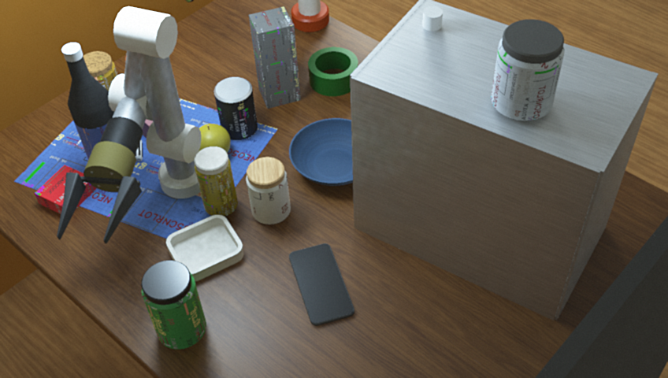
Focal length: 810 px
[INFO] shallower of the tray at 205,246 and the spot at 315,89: tray at 205,246
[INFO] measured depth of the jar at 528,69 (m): 1.04
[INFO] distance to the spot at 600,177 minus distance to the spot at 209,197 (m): -0.38
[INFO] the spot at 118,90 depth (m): 1.39
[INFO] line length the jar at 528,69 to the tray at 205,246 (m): 0.67
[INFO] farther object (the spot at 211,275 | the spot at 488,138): spot at 211,275
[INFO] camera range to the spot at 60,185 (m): 1.51
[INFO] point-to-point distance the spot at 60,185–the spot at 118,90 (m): 0.24
